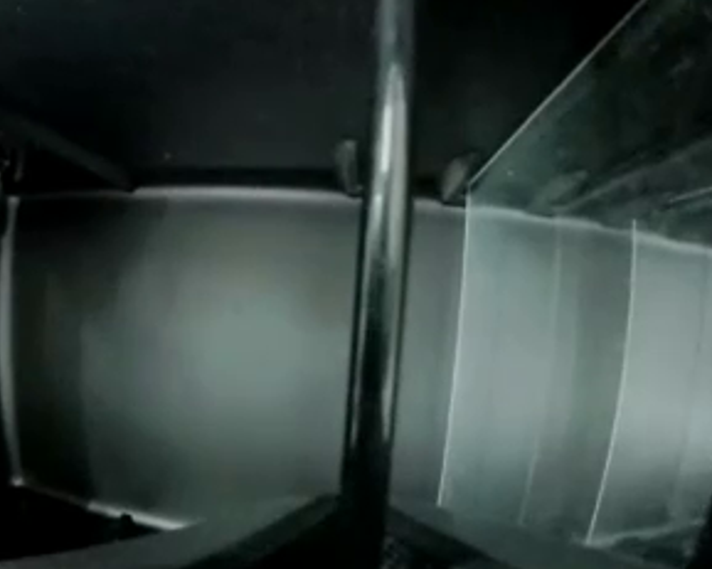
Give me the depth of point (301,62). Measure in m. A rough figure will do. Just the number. 0.14
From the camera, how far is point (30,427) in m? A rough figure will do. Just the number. 0.27
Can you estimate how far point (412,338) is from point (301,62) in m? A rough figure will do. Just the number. 0.20
